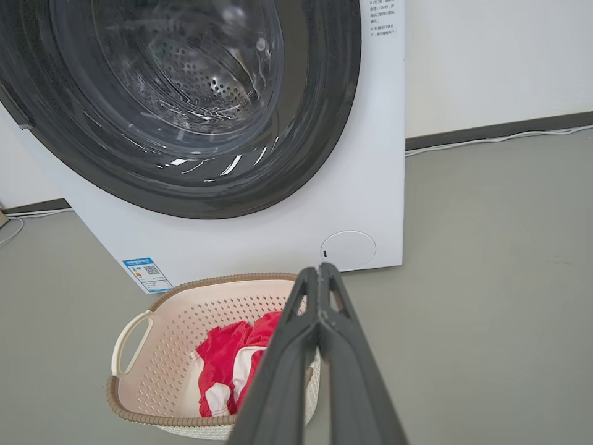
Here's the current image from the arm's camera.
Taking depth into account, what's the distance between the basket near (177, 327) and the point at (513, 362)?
Around 0.590 m.
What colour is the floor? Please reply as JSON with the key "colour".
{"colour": "grey"}
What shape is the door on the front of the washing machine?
The door is round.
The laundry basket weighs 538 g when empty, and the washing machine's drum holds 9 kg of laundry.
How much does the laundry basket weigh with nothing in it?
538 g
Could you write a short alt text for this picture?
A laundry basket holding red and white fabric sits on the floor in front of a white washing machine.
